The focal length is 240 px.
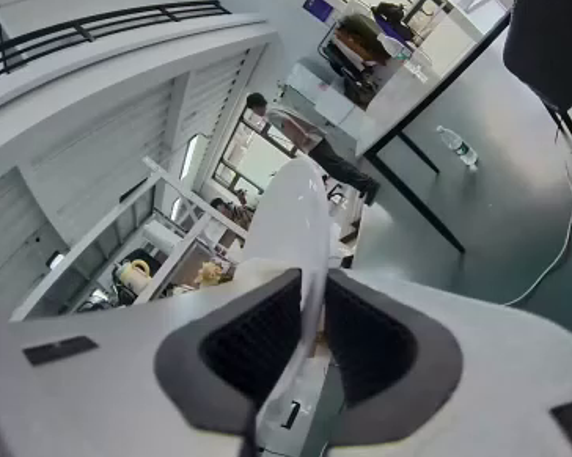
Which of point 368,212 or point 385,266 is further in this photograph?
point 368,212

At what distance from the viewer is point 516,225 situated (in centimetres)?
80.9

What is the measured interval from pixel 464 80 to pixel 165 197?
18.236 ft

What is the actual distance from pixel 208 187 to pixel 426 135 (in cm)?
600.0

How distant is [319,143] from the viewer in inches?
85.63

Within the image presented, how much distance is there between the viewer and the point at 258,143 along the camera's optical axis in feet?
18.571

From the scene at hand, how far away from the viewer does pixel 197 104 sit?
363.9cm

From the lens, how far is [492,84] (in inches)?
47.92

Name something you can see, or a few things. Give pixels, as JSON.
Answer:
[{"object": "plate", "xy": [293, 214]}]

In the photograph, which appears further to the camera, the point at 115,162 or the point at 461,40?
the point at 115,162

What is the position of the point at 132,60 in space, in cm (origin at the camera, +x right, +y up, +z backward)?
(-148.9, 142.6, -164.8)

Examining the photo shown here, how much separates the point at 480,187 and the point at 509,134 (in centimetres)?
39.0

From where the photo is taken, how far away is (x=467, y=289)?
0.953 m

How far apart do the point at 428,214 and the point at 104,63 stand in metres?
2.693

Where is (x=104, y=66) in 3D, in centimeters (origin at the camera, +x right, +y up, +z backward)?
(-164.9, 125.8, -149.7)

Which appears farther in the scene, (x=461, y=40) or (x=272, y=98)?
(x=272, y=98)

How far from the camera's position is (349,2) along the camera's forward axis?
7.689 feet

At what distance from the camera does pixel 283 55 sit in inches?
138.42
